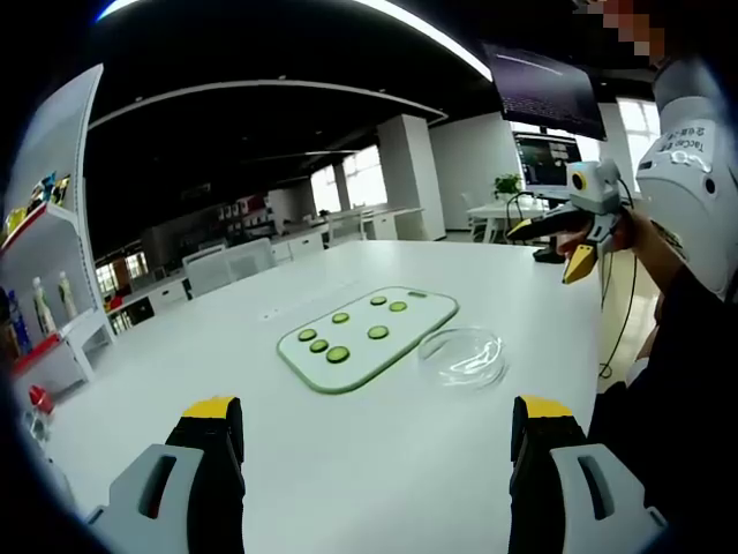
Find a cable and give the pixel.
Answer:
(629, 312)

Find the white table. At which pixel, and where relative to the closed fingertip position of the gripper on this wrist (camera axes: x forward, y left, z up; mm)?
(346, 462), offset (45, 24, -107)

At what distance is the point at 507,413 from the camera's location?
18.2 cm

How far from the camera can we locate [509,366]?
0.24m

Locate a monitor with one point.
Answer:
(542, 156)

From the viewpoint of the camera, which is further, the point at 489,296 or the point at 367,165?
the point at 367,165

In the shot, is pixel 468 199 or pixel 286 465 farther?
pixel 468 199

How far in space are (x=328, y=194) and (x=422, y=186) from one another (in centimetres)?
273.8

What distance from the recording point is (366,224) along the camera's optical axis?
123.45 inches

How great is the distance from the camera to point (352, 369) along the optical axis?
290 millimetres

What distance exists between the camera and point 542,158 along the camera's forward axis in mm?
689

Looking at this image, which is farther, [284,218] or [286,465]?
[284,218]

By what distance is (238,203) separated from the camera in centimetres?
467.6

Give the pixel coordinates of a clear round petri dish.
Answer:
(464, 358)

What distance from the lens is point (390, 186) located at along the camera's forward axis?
15.073ft

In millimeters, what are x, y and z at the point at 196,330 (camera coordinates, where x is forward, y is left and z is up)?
(498, 469, -128)

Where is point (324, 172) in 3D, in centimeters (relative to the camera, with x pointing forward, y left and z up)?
(576.4, 135.5, 280.7)

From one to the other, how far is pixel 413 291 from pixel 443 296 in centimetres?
7.1

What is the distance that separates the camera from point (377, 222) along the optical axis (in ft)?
10.28

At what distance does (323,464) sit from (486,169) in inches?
197.20

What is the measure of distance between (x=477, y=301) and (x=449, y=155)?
506.1 centimetres

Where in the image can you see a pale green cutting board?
(369, 335)
